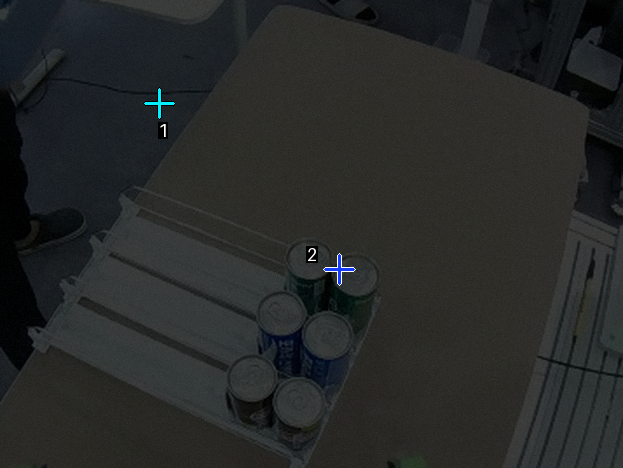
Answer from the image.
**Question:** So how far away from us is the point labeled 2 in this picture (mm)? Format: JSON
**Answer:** {"value_mm": 668}

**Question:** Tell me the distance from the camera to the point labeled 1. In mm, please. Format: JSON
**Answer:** {"value_mm": 2208}

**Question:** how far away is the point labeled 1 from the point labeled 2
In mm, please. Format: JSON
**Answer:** {"value_mm": 1723}

